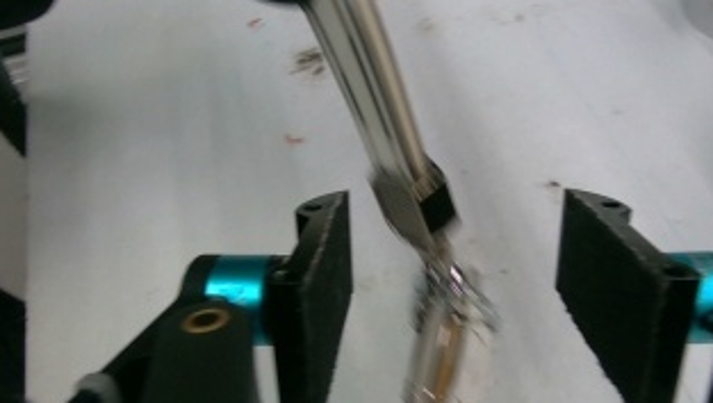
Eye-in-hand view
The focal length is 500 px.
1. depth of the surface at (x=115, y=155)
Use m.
0.29 metres
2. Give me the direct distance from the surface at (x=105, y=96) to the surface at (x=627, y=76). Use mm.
299 millimetres
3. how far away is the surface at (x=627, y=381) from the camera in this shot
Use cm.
8 centimetres
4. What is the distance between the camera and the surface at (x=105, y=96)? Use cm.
31 centimetres
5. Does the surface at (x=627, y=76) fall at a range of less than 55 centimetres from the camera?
Yes
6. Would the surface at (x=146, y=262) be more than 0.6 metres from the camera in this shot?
No
